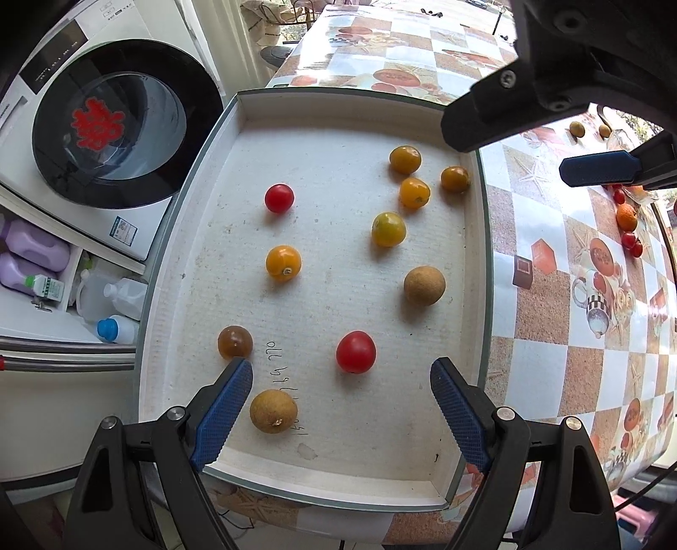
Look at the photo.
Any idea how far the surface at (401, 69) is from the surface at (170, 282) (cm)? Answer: around 33 centimetres
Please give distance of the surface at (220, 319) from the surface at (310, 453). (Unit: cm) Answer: around 11 centimetres
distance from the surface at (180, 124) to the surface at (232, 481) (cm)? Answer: around 63 centimetres
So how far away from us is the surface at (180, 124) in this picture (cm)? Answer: around 41 centimetres
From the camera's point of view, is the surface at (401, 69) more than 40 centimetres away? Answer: no
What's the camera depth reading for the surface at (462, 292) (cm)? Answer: around 16 centimetres
